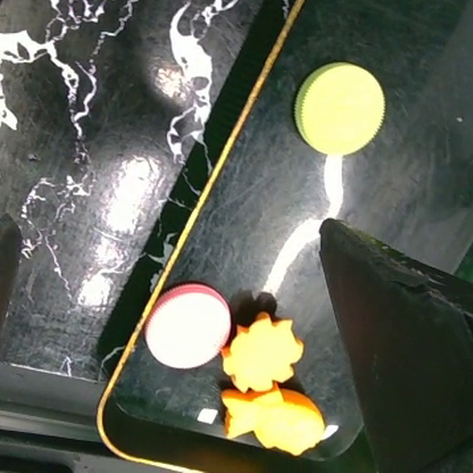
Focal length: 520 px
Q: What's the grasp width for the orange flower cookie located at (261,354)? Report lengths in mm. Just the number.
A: 41
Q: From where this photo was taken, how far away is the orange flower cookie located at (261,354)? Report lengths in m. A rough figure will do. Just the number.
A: 0.27
